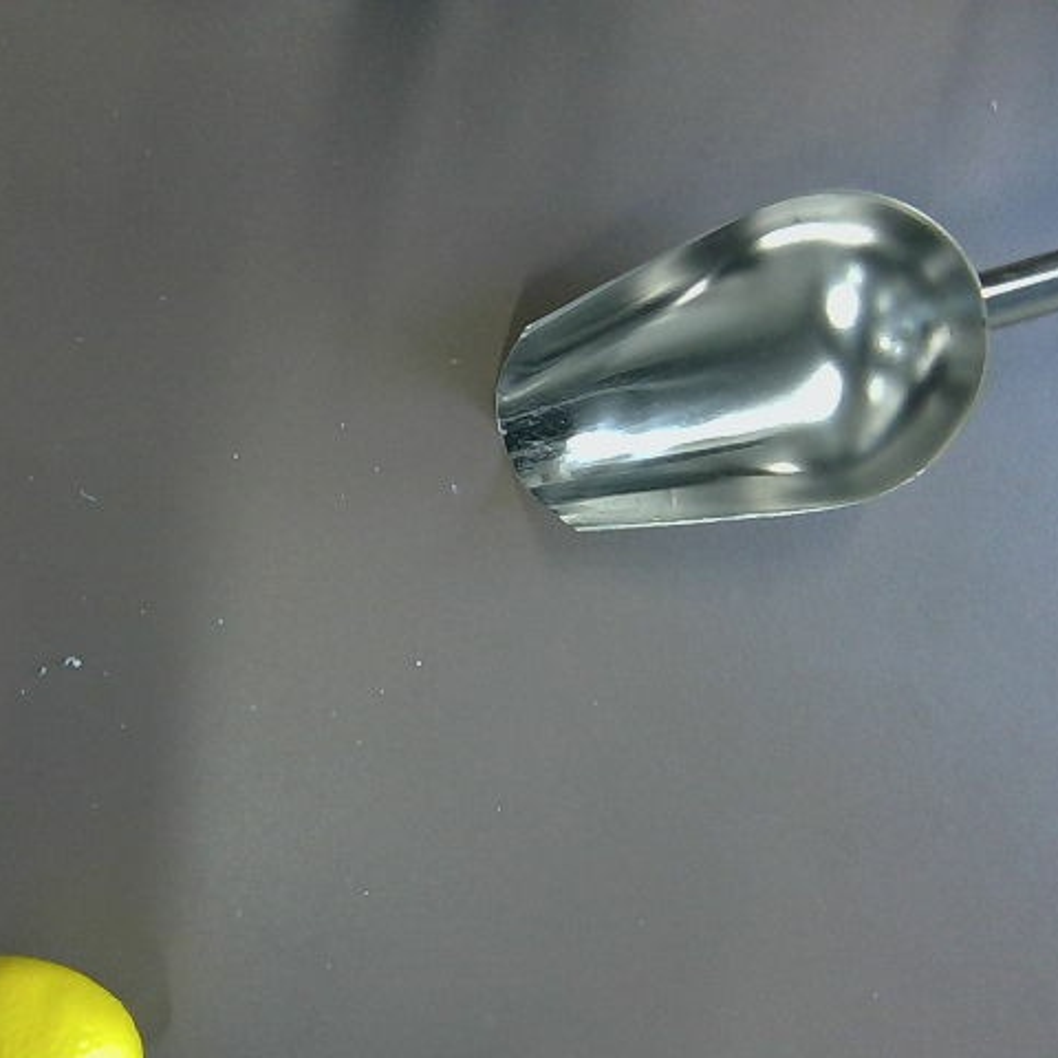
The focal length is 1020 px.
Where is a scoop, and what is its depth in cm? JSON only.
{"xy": [735, 364], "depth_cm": 32.6}
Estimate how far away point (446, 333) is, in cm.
34.5
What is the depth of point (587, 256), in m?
0.344
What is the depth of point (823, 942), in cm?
38.0
